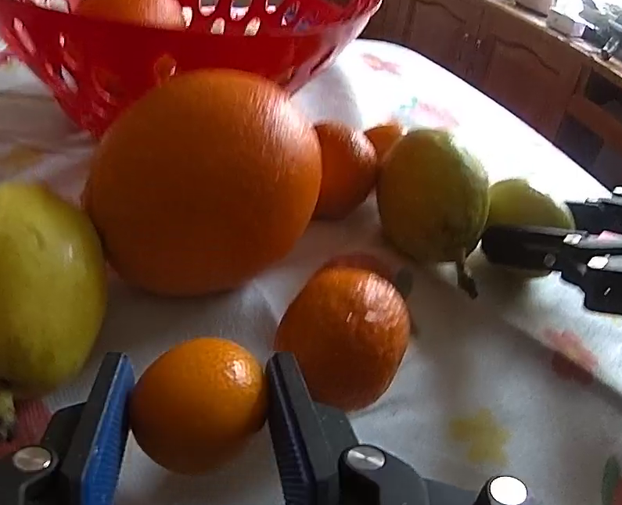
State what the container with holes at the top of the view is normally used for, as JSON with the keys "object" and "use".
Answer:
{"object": "basket", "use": "holding or draining food such as fruit"}
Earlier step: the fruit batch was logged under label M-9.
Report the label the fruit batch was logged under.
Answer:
M-9
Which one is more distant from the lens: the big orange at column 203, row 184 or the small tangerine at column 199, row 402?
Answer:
The big orange.
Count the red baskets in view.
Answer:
One red basket.
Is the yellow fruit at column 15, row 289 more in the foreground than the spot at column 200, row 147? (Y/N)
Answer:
Y.
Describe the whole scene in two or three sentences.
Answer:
Several orange and yellow-green fruits lie on a pale cloth with a floral pattern, next to a red basket with holes in it. Dark gripper jaws are around a small orange fruit in the foreground, and another dark gripper-like device is at the right. Brown wooden cabinets stand in the background.
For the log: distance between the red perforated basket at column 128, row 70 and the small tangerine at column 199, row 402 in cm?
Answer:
~14.2 centimetres.
